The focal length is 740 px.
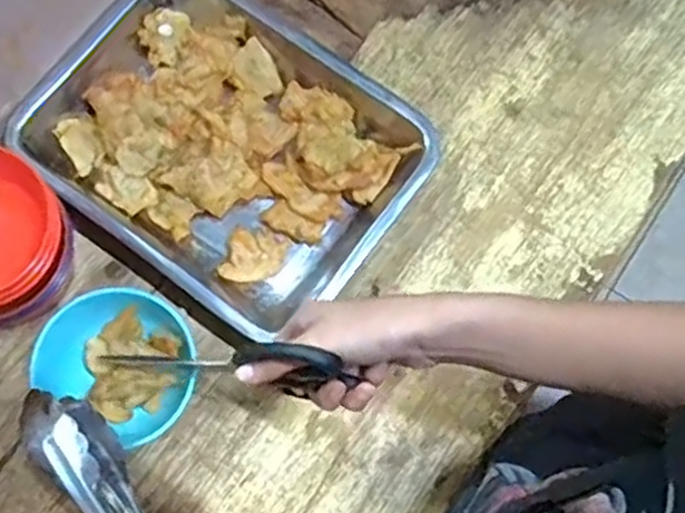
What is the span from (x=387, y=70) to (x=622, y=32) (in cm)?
21.1

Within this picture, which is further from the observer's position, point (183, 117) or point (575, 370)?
point (183, 117)

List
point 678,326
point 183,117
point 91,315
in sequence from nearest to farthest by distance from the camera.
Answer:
1. point 678,326
2. point 91,315
3. point 183,117

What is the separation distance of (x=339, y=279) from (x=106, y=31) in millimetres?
278

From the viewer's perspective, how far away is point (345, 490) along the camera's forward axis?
1.769 ft

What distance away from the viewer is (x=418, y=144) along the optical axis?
1.934 ft

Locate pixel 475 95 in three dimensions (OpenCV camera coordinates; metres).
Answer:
(0.111, -0.135, 0.649)

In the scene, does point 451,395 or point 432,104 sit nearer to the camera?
point 451,395

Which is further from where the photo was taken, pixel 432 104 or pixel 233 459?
pixel 432 104

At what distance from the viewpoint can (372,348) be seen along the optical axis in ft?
1.338

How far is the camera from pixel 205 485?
533 mm

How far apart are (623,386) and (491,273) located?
21.5 cm

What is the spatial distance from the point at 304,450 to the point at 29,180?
0.278 metres

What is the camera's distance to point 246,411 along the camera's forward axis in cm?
55.3

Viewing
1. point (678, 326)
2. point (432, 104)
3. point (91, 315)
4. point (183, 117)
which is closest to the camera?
point (678, 326)

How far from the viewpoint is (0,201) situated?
0.517m

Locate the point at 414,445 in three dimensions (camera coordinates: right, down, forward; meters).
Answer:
(0.054, 0.143, 0.553)

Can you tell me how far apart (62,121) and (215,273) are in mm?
173

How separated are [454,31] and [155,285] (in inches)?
13.26

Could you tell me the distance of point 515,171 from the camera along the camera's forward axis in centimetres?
62.8

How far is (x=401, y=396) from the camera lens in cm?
56.6

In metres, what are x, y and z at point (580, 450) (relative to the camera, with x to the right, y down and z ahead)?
(0.139, 0.114, 0.435)

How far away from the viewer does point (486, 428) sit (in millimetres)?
561
